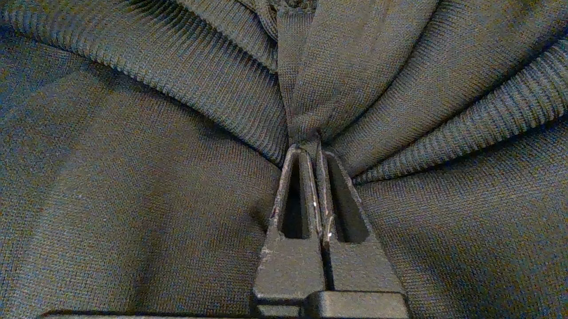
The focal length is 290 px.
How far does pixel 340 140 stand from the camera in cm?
11.8

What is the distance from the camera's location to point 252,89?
4.67 inches

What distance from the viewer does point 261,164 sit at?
0.400 ft

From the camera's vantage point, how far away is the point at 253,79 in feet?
0.39

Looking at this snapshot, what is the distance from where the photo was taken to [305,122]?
114 mm
